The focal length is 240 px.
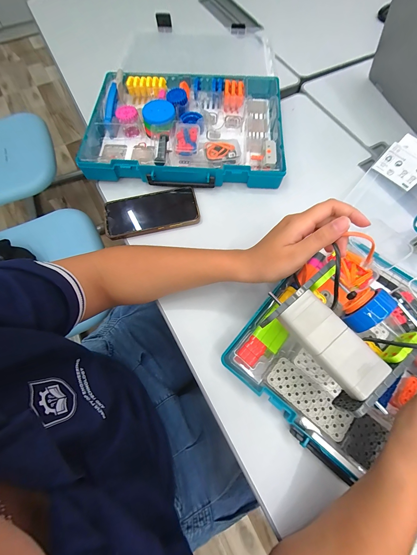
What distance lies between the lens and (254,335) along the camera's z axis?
31.4 centimetres

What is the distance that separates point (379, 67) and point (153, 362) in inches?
29.98

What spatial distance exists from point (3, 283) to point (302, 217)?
0.304 m

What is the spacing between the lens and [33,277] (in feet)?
0.829

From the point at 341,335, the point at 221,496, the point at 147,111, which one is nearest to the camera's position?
the point at 341,335

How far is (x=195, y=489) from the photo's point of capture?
393mm

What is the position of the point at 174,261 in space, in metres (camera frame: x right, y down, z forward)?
(-0.045, -0.021, 0.314)

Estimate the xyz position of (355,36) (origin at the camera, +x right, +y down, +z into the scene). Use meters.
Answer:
(0.675, -1.109, 1.097)

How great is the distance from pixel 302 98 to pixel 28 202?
118.4 cm

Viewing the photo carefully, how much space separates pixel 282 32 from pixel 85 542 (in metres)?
1.547

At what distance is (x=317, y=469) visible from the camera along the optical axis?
29.1cm

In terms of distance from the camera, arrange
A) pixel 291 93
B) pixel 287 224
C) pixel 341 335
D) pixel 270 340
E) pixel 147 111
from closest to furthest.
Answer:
pixel 341 335
pixel 287 224
pixel 270 340
pixel 147 111
pixel 291 93

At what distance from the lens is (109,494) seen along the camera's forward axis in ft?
0.633

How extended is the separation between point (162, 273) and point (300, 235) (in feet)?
0.568

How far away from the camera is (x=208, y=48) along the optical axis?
2.240ft

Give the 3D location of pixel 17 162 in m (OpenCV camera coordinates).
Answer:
(-0.667, -0.402, 0.836)

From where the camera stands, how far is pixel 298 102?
0.507 m

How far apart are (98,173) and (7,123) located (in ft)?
2.169

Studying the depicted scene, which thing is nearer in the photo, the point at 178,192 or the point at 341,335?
the point at 341,335

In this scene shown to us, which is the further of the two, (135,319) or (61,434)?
(135,319)

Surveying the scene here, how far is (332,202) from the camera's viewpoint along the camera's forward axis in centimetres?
25.0

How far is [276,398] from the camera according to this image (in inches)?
11.38

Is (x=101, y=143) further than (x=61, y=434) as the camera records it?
Yes
